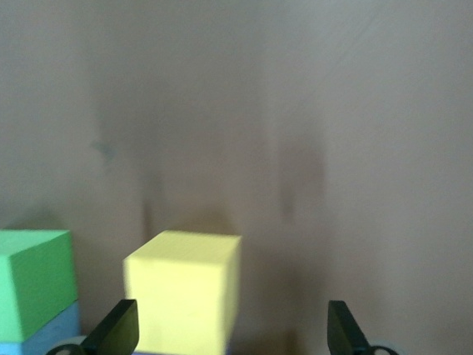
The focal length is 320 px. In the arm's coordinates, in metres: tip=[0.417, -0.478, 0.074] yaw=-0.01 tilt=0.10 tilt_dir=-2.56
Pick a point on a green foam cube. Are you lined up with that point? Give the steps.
Green foam cube: pixel (26, 281)
Going straight down, the gripper lands at: (249, 262)
Offset right in the picture ~ -0.144 m
Offset up in the picture ~ 0.002 m
Picture right, in the arm's axes = (cos(yaw), sin(yaw)) = (cos(-0.01), sin(-0.01)) = (1.000, -0.010)
Picture up, in the arm's axes = (-sin(yaw), cos(yaw)) = (0.010, 1.000)
Move = offset right * picture right + offset up * picture up = -0.144 * (1.000, -0.010) + 0.002 * (0.010, 1.000) = (-0.144, 0.003) m
New position = tip + move = (0.417, -0.478) + (-0.144, 0.003) = (0.273, -0.475) m
Length of the move = sqrt((-0.144)**2 + 0.003**2) = 0.144 m
Lined up (within 0.02 m)? 0.144 >= 0.02, so no
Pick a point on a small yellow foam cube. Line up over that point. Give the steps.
Small yellow foam cube: pixel (184, 289)
Going straight down, the gripper lands at: (249, 262)
Offset right in the picture ~ -0.032 m
Offset up in the picture ~ 0.005 m (as if seen from straight overhead; perspective puts the point's pixel below the landing spot)
Picture right, in the arm's axes = (cos(yaw), sin(yaw)) = (cos(-0.01), sin(-0.01)) = (1.000, -0.010)
Picture up, in the arm's axes = (-sin(yaw), cos(yaw)) = (0.010, 1.000)
Move = offset right * picture right + offset up * picture up = -0.032 * (1.000, -0.010) + 0.005 * (0.010, 1.000) = (-0.032, 0.005) m
New position = tip + move = (0.417, -0.478) + (-0.032, 0.005) = (0.385, -0.473) m
Length of the move = sqrt((-0.032)**2 + 0.005**2) = 0.032 m
Lined up already (within 0.02 m)? 0.032 >= 0.02, so no
